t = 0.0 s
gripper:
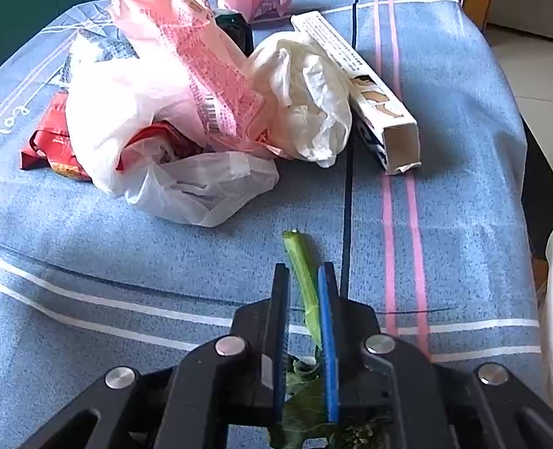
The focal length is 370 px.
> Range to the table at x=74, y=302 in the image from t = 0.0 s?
I'd estimate 161 millimeters.
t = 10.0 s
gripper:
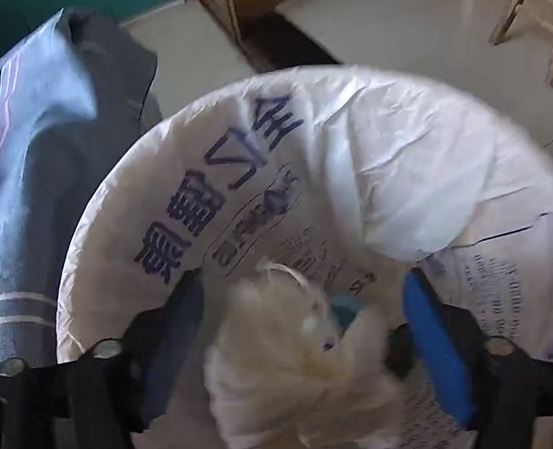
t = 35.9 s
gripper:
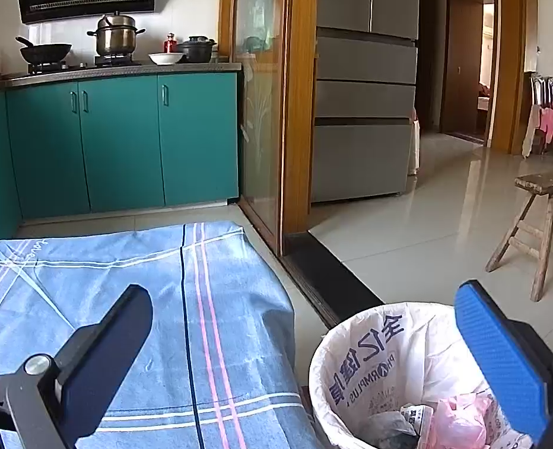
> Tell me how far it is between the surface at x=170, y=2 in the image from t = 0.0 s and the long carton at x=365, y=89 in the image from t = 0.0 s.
I'd say 113 millimeters.
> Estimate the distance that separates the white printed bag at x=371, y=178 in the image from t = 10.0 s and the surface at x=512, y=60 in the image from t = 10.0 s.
Close to 1115 millimeters.
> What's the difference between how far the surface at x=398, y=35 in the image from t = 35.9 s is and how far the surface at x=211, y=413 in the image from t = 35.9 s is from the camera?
It's 1534 millimeters farther away.
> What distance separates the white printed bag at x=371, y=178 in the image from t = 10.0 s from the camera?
Approximately 278 millimeters.
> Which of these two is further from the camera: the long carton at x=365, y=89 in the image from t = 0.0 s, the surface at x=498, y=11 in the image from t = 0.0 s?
The surface at x=498, y=11 in the image from t = 0.0 s is deeper.
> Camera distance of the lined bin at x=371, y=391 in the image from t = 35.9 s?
That's 472 millimeters.
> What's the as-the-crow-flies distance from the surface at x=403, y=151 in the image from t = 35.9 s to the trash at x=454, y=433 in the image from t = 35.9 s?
Around 2028 millimeters.
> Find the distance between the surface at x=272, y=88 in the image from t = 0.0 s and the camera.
169 millimeters, roughly.
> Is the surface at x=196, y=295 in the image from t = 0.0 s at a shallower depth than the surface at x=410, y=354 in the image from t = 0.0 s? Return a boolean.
false
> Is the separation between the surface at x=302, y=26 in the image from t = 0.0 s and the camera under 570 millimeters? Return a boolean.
true
